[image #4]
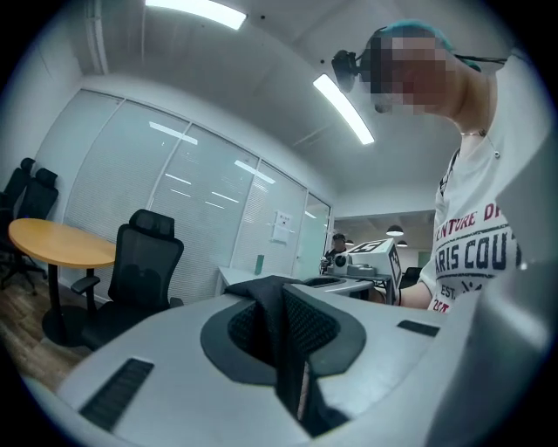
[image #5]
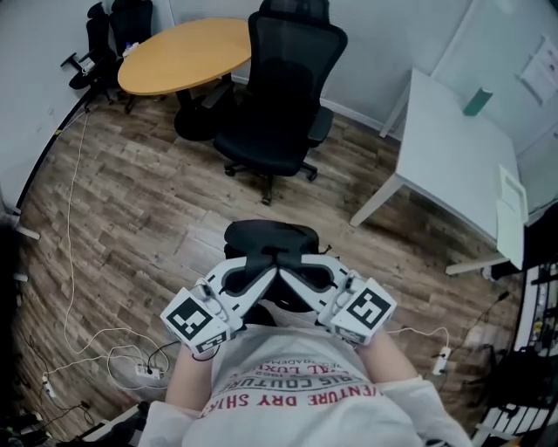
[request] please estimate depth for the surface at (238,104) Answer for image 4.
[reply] 5.2 ft
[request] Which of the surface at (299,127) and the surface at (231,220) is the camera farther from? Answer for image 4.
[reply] The surface at (299,127)
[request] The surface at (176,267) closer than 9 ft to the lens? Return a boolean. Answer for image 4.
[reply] True
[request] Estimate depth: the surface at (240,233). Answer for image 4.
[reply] 5.1 ft
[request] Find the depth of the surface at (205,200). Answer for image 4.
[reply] 4.4 ft
